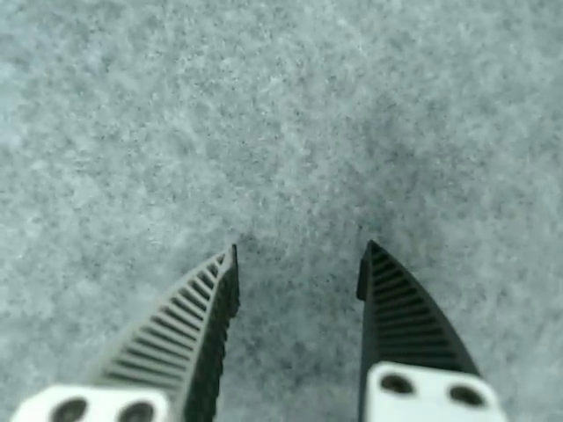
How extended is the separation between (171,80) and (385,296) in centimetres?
8.2

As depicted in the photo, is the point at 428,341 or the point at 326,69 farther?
the point at 326,69

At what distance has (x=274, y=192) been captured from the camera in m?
0.12

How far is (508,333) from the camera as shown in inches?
5.44

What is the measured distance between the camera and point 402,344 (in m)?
0.09

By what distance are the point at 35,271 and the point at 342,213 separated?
3.48 inches

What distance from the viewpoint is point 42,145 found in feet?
0.35

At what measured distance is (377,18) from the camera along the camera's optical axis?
12.1cm

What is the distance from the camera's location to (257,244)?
11.9cm

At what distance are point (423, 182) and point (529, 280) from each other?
0.05 m

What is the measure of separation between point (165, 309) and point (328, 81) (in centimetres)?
7.9

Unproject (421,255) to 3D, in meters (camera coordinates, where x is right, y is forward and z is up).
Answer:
(0.046, 0.130, -0.013)

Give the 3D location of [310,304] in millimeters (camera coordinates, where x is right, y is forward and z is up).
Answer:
(9, 124, -28)

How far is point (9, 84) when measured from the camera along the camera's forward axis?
10.4 cm

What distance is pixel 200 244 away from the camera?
0.381 ft

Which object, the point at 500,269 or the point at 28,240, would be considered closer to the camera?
the point at 28,240

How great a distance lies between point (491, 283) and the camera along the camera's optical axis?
135 mm

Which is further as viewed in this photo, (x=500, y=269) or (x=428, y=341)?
(x=500, y=269)

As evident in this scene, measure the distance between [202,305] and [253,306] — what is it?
26mm

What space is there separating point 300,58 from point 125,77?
49mm

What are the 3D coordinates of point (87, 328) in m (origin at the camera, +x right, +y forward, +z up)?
(-0.054, 0.112, -0.032)
